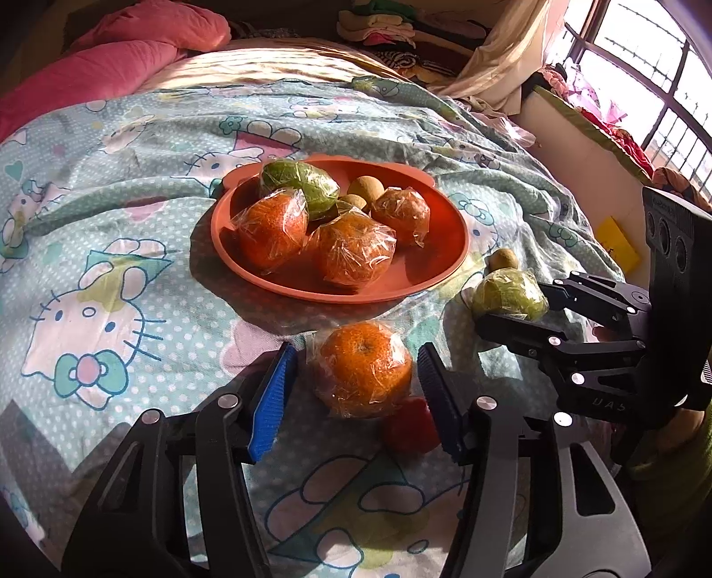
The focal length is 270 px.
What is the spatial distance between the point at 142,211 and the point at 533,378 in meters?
0.28

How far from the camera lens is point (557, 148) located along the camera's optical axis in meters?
1.13

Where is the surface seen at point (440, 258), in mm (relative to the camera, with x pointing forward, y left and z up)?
(161, -52, 16)

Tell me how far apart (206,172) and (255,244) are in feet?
0.34

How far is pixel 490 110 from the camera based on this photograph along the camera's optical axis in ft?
4.08

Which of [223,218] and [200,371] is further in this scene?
[223,218]

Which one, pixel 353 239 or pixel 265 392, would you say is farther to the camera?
pixel 353 239

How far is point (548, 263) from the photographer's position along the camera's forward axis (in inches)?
8.67

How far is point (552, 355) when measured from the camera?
0.349 feet

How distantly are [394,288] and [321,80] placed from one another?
1.646ft

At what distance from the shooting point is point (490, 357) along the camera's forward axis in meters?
0.14

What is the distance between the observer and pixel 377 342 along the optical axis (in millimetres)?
101

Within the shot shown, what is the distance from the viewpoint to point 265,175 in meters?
0.15

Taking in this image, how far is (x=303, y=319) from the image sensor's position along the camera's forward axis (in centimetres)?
12.8

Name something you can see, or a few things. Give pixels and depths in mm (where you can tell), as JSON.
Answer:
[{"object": "small brown fruit", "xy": [503, 258], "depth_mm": 177}, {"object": "window", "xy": [645, 66]}, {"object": "wrapped green fruit", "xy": [510, 293], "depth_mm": 142}, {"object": "orange plate", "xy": [450, 222], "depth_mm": 175}, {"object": "wrapped orange", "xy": [365, 369], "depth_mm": 93}, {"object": "Hello Kitty blanket", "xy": [111, 266]}]

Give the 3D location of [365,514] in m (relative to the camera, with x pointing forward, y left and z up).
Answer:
(0.085, -0.004, -0.096)

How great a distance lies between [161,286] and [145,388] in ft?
0.18

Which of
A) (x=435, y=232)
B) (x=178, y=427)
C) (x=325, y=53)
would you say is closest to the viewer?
(x=178, y=427)
